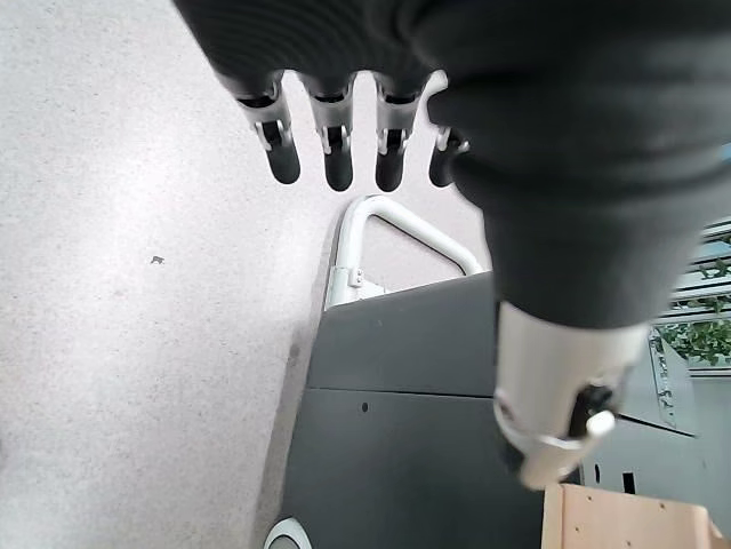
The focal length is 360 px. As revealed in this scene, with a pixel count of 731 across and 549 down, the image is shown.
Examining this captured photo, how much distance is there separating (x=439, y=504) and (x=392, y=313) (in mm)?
218

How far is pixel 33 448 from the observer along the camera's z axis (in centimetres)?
38.6

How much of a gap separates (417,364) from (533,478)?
298 mm

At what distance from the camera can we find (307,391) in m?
0.539

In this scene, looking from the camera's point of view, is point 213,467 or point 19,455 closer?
point 19,455

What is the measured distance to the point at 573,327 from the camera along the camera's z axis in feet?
0.204

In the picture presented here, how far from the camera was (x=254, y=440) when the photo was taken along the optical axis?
1.746ft

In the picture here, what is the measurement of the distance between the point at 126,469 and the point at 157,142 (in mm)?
459

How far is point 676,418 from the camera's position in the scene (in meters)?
0.513

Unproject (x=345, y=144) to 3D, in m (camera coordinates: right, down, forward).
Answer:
(-0.012, -0.069, 0.164)

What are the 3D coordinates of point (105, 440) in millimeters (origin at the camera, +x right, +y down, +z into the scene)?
(-317, 174, 426)

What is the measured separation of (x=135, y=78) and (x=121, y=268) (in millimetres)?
305

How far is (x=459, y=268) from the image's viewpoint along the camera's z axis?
1.043m

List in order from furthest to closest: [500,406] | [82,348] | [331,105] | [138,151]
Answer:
[138,151], [82,348], [331,105], [500,406]

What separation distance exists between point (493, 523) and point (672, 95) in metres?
0.301

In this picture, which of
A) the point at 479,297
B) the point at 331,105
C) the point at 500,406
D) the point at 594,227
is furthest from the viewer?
the point at 479,297

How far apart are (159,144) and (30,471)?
0.454 m

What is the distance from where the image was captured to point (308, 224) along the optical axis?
2.280 feet

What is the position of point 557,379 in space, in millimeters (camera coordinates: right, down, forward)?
(36, 16, 69)

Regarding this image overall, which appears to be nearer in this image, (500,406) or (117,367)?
(500,406)

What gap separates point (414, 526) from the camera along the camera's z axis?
318 mm

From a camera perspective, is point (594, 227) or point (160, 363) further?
point (160, 363)

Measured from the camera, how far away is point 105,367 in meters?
0.443
